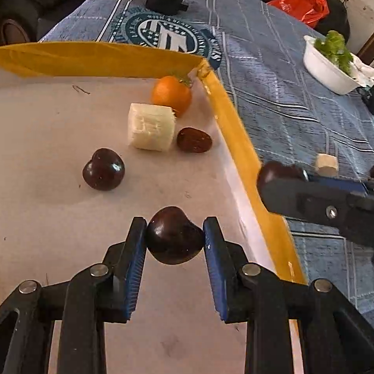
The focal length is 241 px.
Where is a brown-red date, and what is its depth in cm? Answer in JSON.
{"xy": [194, 140], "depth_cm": 19.6}
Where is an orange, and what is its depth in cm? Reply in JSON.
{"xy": [171, 93], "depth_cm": 20.2}
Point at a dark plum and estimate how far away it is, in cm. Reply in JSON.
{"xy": [174, 235], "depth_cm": 11.0}
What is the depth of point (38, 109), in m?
0.175
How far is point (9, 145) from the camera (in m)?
0.151
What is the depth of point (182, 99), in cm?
20.7
